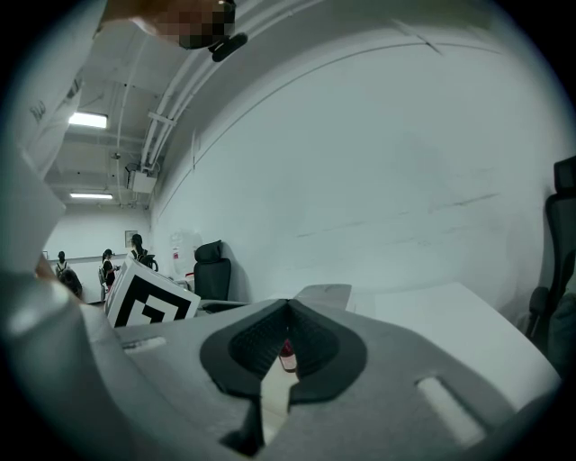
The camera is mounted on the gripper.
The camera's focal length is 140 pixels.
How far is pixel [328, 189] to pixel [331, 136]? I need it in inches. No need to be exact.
11 inches
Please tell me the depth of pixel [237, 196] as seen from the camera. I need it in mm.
933 millimetres
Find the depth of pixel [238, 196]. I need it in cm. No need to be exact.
92 centimetres
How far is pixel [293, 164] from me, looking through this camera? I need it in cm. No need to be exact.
70 centimetres
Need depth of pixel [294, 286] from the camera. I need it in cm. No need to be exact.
72 centimetres
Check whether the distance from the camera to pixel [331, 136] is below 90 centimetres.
yes
